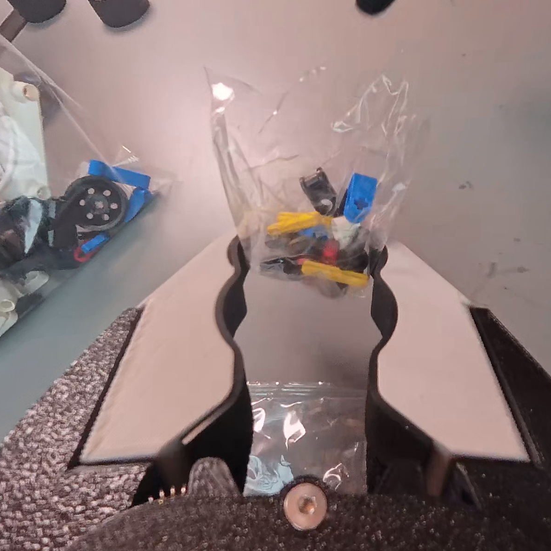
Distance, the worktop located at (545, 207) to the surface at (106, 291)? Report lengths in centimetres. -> Roughly 23.3 centimetres in a straight line.
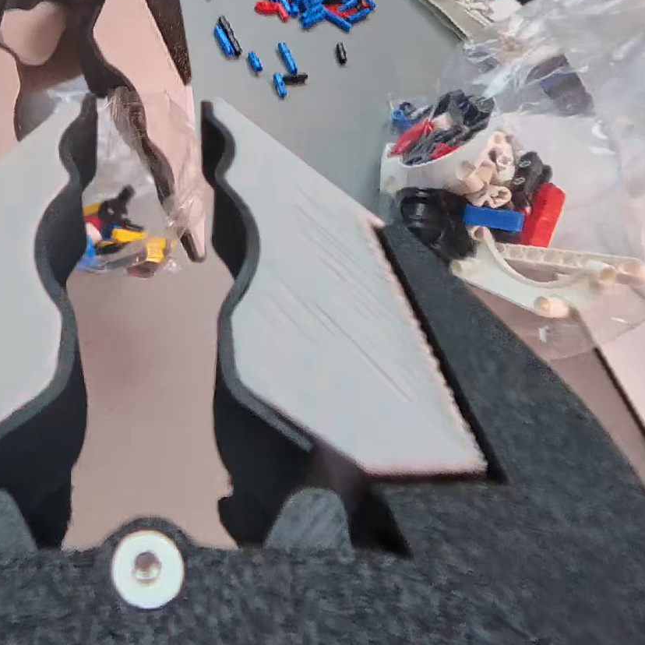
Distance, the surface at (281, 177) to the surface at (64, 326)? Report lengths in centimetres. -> Roughly 4.7 centimetres in a straight line.
